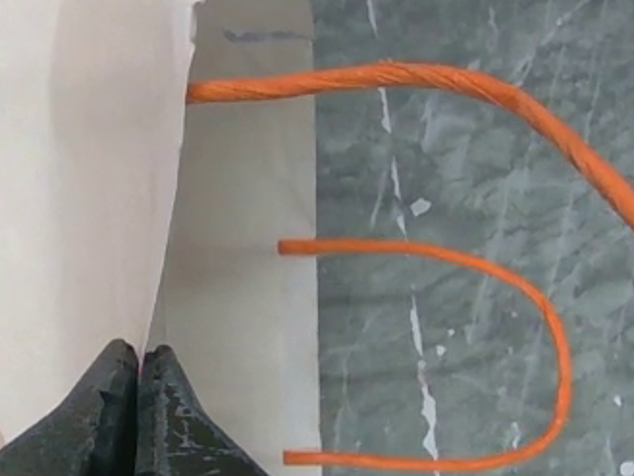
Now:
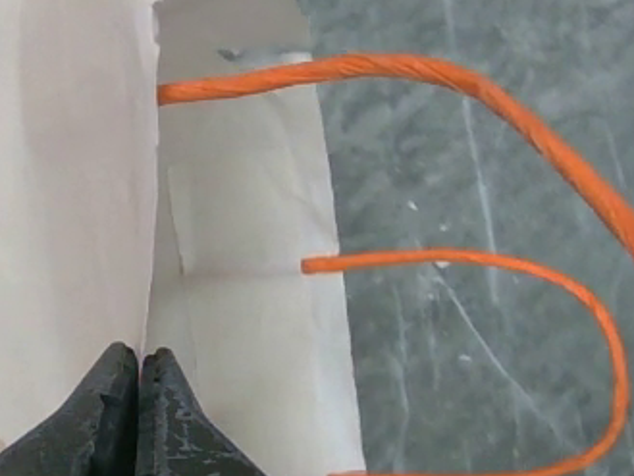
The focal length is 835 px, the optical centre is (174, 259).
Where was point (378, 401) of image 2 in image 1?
out of view
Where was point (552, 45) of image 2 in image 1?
out of view
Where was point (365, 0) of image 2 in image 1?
out of view
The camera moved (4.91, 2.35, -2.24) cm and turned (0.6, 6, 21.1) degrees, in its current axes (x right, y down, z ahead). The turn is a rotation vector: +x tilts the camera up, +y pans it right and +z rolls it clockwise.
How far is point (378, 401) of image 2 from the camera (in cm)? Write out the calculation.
In image 1: out of view, so can't triangulate
Depth by eye ~ 37.7 cm
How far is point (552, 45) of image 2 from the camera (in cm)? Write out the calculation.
In image 1: out of view, so can't triangulate
Depth by eye ~ 41.6 cm
